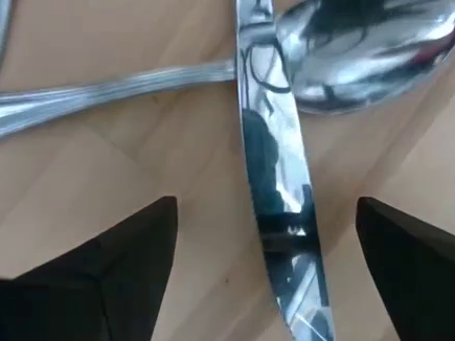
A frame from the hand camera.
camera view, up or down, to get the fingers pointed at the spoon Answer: up
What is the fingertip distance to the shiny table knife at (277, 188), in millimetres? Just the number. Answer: 15
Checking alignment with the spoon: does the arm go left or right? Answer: right
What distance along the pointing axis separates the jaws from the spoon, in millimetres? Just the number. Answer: 7
